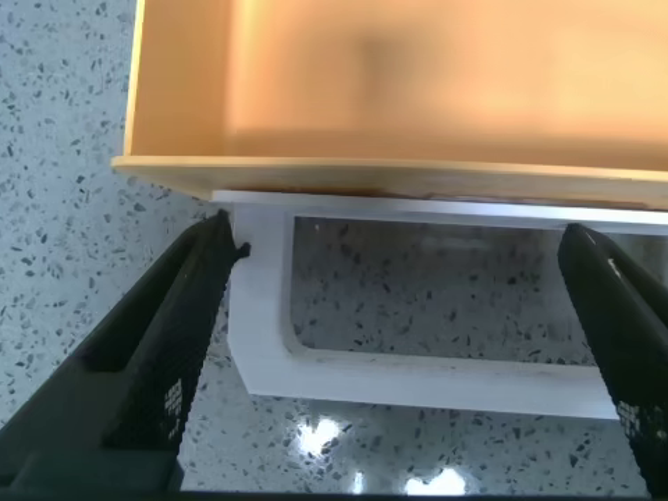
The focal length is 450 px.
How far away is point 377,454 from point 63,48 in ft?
0.637

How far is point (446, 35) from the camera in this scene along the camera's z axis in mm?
146

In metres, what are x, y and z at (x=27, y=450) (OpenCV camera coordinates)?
(-0.044, 0.029, 0.067)

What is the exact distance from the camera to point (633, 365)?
0.278ft

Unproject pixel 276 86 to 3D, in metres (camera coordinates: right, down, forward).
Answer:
(-0.019, -0.054, 0.150)

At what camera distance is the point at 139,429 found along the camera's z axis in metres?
0.075

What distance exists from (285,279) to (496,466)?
0.100 meters

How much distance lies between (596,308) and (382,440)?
9.2 centimetres

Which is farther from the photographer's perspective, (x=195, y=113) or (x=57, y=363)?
(x=57, y=363)

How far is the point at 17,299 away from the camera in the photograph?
0.176m

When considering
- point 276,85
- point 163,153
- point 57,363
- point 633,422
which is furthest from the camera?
point 57,363

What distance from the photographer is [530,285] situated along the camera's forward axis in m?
0.158

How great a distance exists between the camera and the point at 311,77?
149 millimetres

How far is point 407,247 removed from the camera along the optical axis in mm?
163

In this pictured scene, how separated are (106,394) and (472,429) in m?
0.127

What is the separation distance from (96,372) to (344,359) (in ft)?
0.244

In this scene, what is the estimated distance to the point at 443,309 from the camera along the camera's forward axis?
0.528 ft

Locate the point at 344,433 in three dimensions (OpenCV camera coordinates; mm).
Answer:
(4, 66, 161)

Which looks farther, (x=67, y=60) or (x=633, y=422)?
(x=67, y=60)

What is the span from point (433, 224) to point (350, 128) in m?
0.047

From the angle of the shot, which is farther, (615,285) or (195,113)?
(195,113)

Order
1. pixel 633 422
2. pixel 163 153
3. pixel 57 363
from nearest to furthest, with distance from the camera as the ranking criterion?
pixel 633 422
pixel 163 153
pixel 57 363

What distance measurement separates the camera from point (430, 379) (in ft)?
0.433
